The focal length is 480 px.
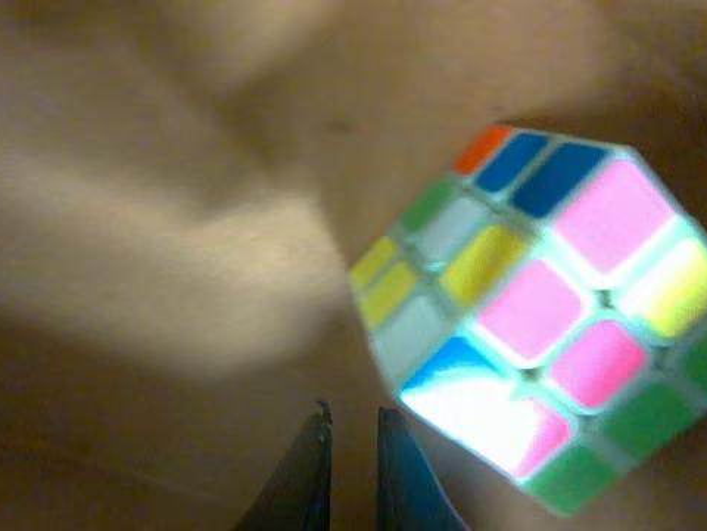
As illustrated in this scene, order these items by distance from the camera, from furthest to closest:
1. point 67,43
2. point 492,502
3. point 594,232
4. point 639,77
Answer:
point 492,502, point 639,77, point 67,43, point 594,232

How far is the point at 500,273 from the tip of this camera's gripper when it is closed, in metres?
0.045

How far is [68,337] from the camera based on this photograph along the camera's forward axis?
13.1cm

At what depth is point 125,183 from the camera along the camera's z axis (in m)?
0.119

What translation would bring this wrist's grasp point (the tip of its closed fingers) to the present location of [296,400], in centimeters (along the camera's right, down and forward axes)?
(-1.5, 0.8, 5.4)

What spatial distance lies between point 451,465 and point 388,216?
0.092 meters

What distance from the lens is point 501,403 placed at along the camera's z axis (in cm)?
8.6

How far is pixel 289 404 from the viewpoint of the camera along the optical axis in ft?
0.490

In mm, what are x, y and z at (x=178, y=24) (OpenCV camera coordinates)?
(-40, -55, 108)

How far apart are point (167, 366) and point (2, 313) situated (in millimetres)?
46

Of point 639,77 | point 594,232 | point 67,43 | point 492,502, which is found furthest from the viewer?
point 492,502

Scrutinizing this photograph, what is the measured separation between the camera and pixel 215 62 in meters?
0.112

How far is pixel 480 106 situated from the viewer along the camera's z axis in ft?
0.409

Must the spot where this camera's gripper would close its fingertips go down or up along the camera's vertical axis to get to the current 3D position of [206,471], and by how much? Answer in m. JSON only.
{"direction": "down", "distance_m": 0.032}

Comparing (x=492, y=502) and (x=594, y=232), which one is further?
(x=492, y=502)

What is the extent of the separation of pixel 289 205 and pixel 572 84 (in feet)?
0.264

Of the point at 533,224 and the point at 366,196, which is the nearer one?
the point at 533,224

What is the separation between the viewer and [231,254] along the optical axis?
12.9cm

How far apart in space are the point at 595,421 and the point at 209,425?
0.358 ft

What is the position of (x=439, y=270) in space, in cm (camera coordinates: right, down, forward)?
(1.7, 0.1, 9.6)

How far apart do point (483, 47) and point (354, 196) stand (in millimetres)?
49

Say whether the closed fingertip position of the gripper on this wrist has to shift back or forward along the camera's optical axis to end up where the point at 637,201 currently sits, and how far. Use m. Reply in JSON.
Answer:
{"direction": "back", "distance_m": 0.019}

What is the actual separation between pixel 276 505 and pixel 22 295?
10.4 centimetres

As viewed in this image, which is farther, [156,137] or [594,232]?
[156,137]

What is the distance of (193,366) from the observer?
140mm

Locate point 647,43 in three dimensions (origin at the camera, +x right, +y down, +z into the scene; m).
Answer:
(0.076, -0.058, 0.125)

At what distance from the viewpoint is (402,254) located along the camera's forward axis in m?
0.114
